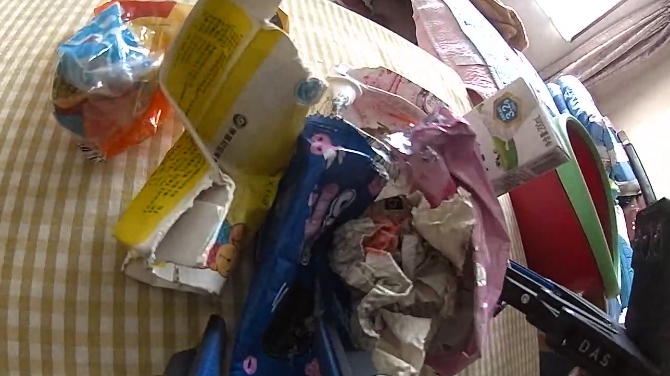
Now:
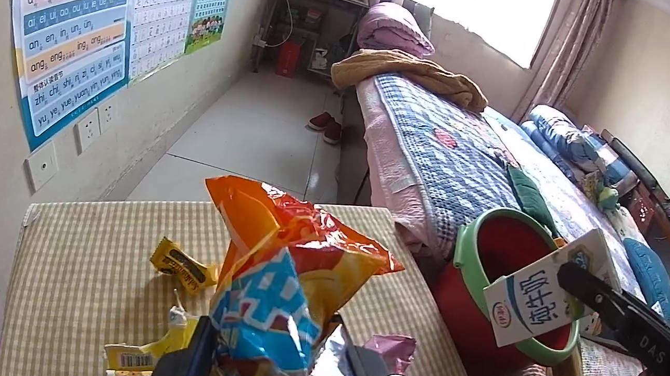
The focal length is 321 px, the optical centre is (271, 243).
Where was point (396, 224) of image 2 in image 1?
[469, 91]
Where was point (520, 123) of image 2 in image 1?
[545, 82]
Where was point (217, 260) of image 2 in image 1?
[284, 30]
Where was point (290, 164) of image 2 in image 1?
hidden
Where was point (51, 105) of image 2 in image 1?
out of view
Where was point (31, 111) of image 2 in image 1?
out of view
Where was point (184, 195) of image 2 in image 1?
hidden
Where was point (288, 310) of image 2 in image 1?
moved
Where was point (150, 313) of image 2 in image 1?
hidden
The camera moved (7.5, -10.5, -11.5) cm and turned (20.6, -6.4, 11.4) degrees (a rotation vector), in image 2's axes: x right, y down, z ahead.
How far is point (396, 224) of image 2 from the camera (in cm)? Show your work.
In image 1: (469, 91)
Lens distortion: too large to triangulate
Depth ≈ 49.5 cm
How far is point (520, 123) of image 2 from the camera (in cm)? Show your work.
In image 1: (545, 82)
Lens distortion: too large to triangulate
Depth ≈ 209.3 cm
